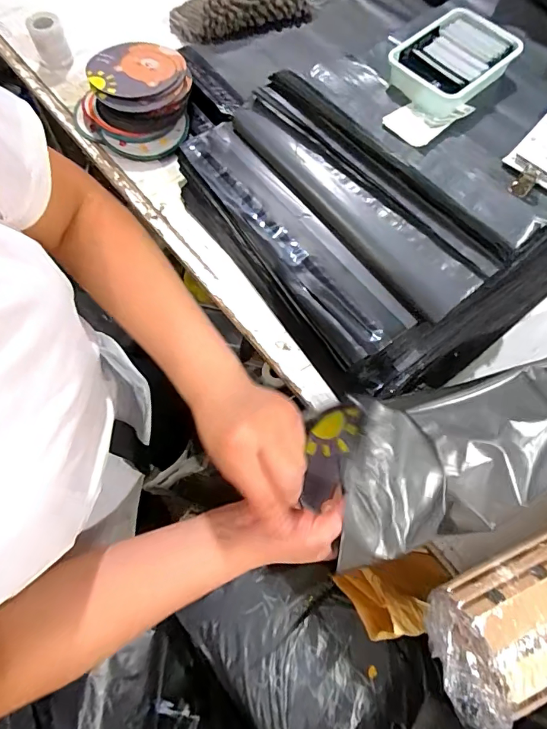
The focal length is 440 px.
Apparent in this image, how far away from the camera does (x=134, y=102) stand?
587 mm

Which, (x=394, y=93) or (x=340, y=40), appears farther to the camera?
(x=340, y=40)

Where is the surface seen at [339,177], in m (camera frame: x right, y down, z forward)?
(0.083, -0.238, 0.533)

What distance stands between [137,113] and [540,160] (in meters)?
0.572

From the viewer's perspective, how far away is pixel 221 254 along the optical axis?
59.0cm

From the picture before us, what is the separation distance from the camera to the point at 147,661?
915mm

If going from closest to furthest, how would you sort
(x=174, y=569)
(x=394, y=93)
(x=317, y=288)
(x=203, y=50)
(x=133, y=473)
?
(x=174, y=569)
(x=133, y=473)
(x=317, y=288)
(x=394, y=93)
(x=203, y=50)

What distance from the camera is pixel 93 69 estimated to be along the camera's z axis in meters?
0.598

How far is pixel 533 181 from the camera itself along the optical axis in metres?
0.557

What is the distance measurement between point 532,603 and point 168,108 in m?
0.724

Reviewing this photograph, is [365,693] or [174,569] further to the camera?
[365,693]

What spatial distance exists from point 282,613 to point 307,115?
77.2 centimetres

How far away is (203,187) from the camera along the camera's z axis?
58.4 cm

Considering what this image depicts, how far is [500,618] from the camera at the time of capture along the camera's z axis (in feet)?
1.269

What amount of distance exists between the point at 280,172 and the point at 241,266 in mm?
138

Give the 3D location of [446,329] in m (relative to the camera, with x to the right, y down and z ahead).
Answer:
(0.208, -0.044, 0.522)

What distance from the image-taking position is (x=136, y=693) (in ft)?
2.926

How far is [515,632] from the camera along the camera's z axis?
38.0 cm

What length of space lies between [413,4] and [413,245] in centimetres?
57.4

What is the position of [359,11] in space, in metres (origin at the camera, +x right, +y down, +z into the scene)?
(0.156, -0.644, 0.746)

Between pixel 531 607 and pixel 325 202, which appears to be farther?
pixel 325 202

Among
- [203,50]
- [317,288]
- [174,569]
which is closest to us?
[174,569]

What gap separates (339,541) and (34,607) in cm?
23.9
